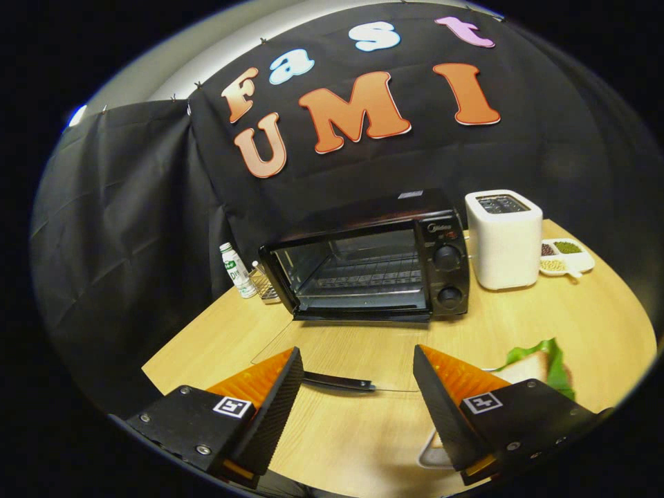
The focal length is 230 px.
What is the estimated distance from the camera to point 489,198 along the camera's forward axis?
1.233 ft

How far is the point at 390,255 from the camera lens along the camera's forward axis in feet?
1.577

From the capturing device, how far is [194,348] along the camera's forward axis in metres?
0.448

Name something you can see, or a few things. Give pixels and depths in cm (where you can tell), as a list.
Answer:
- wooden table (597, 325)
- dark handle (339, 381): 21.8 cm
- white plate (429, 458)
- white toaster (504, 238): 27.8 cm
- wire holder (265, 285)
- small bottle (236, 270): 57.1 cm

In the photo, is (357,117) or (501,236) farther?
(357,117)

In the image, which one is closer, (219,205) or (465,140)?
(465,140)

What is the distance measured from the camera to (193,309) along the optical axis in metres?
0.903

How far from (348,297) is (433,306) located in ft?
0.514

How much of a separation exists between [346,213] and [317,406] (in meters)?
0.359

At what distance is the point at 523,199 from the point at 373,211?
294 millimetres

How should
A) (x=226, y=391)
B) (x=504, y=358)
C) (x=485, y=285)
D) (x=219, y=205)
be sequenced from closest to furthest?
(x=226, y=391) < (x=504, y=358) < (x=485, y=285) < (x=219, y=205)

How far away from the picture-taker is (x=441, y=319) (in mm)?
309

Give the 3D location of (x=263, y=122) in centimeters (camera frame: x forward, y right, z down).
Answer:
(76.3, -29.7, -59.3)

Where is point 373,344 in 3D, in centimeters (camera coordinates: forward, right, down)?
(31.2, 6.1, 16.6)

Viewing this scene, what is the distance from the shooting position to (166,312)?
782 millimetres

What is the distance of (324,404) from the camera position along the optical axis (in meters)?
0.231

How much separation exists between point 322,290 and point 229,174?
2.814ft

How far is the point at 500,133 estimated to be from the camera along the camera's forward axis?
451mm
